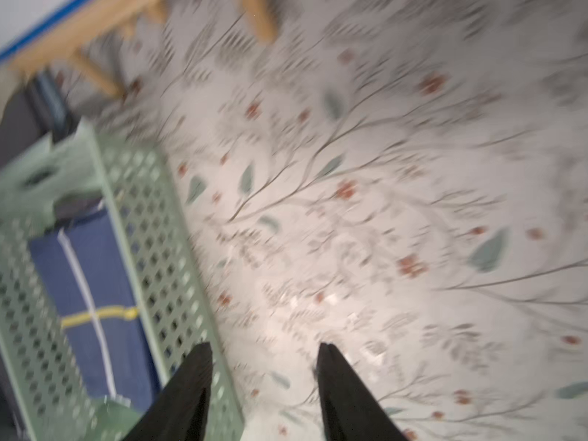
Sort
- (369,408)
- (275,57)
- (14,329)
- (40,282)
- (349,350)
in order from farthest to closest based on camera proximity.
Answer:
1. (40,282)
2. (14,329)
3. (349,350)
4. (275,57)
5. (369,408)

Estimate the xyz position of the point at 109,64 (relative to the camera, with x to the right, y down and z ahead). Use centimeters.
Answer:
(-20.9, -16.6, 25.7)

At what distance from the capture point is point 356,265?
0.220 metres

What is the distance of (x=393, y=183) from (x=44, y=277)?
418mm

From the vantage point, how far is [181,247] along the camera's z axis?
0.829 feet

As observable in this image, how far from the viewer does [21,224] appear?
11.16 inches

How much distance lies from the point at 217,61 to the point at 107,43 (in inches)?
5.75

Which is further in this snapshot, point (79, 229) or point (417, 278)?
point (79, 229)

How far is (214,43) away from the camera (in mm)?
223

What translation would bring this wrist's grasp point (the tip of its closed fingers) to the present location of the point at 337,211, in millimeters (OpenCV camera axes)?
(46, -56, 122)

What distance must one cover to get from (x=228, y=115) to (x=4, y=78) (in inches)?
12.55

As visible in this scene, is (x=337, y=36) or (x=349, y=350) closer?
(x=337, y=36)

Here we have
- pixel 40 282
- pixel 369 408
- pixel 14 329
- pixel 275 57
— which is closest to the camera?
pixel 369 408

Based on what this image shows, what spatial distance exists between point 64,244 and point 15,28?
0.655 ft

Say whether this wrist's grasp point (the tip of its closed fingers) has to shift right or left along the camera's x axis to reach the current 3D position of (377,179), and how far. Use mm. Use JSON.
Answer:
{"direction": "right", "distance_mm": 75}

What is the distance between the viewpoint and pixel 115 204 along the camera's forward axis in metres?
0.191

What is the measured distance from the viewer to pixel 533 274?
0.623ft

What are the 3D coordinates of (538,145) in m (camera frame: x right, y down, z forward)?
(0.158, -0.046, 0.178)

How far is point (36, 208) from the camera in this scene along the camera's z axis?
0.299 meters

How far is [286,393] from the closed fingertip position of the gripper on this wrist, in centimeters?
20.1

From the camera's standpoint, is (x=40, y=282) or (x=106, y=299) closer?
(x=106, y=299)

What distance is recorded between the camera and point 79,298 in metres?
0.270

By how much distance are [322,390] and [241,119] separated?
208 millimetres

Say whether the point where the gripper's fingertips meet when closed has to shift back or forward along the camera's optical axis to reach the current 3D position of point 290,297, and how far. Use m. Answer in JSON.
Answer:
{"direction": "forward", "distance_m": 0.145}

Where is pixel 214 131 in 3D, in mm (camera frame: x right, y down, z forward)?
(-79, -82, 236)

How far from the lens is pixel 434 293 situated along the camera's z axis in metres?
0.208

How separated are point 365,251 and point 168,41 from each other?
26.8 cm
